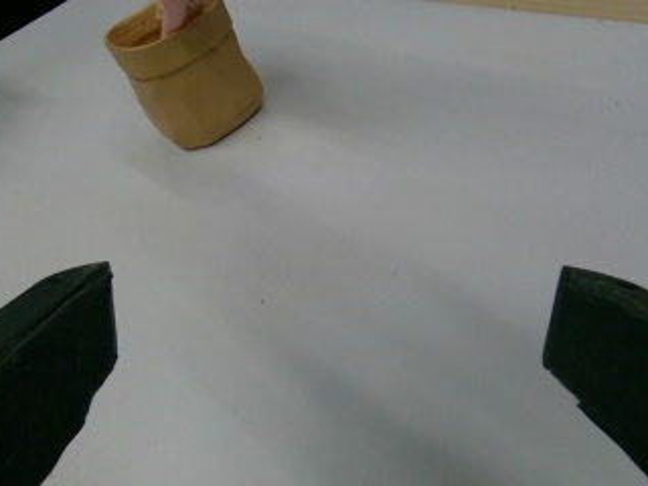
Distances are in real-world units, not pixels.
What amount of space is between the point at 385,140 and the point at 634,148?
0.407 feet

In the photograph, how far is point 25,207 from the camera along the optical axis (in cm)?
29.7

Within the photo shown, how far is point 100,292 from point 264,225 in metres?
0.169

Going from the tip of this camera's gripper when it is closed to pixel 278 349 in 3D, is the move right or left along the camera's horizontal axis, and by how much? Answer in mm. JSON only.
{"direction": "left", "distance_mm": 19}

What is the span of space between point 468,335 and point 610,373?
109 millimetres

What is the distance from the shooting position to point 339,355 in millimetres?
190

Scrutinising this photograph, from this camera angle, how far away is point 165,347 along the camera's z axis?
0.679ft

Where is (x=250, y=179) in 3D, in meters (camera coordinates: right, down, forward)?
(-0.046, -0.040, 0.271)

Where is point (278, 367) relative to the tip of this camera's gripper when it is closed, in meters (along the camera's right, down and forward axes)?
(-0.019, 0.048, 0.078)

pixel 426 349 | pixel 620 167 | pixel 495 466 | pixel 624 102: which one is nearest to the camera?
pixel 495 466

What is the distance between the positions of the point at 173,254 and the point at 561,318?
20.4 centimetres

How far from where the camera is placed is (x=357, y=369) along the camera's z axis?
0.605 feet

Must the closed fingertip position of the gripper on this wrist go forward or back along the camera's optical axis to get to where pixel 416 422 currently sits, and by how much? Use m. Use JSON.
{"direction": "forward", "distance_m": 0.056}

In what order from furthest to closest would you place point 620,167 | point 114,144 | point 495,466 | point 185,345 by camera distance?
1. point 114,144
2. point 620,167
3. point 185,345
4. point 495,466

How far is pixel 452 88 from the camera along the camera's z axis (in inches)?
11.41

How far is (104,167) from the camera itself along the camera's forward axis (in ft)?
1.015

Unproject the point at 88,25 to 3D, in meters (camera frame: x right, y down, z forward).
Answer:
(-0.279, -0.258, 0.494)

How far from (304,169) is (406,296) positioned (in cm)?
10.7

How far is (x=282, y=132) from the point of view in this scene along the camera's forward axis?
0.967ft

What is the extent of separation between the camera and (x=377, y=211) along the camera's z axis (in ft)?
0.775

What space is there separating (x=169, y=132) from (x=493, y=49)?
0.744ft

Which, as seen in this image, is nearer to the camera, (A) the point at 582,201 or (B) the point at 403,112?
(A) the point at 582,201

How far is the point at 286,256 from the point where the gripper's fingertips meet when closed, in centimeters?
11.7

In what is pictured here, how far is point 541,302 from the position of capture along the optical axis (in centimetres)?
18.9

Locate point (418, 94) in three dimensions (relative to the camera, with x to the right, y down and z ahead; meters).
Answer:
(0.061, -0.097, 0.293)

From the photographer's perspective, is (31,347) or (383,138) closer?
(31,347)

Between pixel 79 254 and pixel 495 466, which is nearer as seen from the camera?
pixel 495 466
